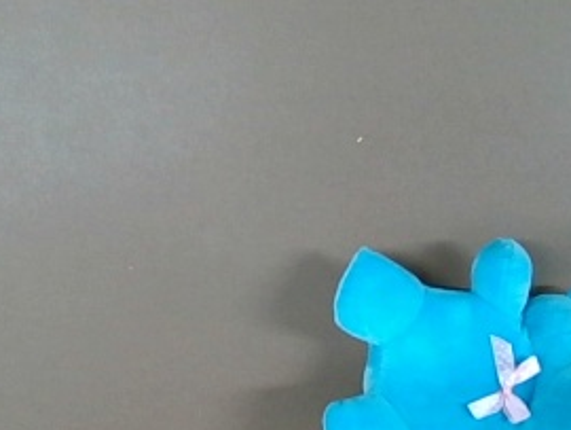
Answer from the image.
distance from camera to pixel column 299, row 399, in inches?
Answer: approximately 22.0 in
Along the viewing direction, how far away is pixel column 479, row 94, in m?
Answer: approximately 0.545 m
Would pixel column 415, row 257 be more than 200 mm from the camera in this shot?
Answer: yes
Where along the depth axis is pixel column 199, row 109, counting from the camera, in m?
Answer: approximately 0.547 m
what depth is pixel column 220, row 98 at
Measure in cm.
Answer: approximately 54.6 cm
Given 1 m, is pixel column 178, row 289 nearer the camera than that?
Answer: yes
